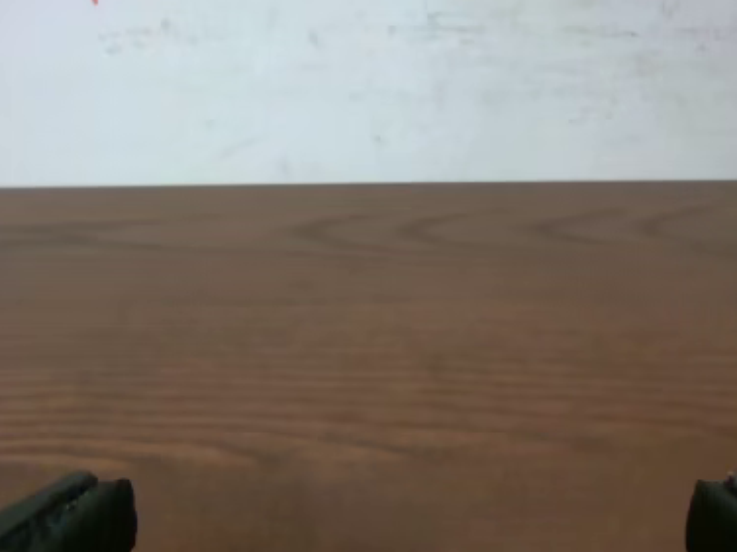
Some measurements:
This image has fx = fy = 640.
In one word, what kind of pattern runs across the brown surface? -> Woodgrain
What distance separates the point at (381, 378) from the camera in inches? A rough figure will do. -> 15 inches
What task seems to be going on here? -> No clear task can be seen, as the gripper is open over an empty part of the surface.
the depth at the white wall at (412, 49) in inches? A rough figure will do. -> 22 inches
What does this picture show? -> A bare brown wood-grain surface meets a scuffed white surface behind it, with dark gripper tips at the two bottom corners.
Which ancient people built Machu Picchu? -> The Inca built Machu Picchu in the 15th century.
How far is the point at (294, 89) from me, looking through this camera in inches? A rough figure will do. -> 23 inches
